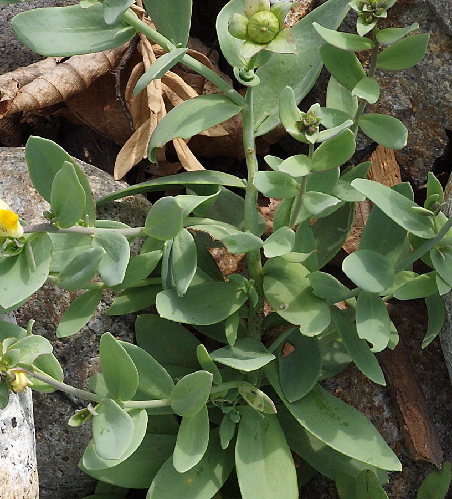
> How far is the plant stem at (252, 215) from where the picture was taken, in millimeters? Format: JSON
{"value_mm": 231}
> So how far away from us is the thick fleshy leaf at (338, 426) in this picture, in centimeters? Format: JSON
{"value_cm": 22.4}
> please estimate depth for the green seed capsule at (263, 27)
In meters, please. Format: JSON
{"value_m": 0.201}
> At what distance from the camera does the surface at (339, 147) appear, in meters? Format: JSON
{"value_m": 0.209}
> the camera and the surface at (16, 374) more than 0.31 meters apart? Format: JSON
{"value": false}
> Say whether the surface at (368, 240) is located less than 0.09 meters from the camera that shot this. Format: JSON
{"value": false}
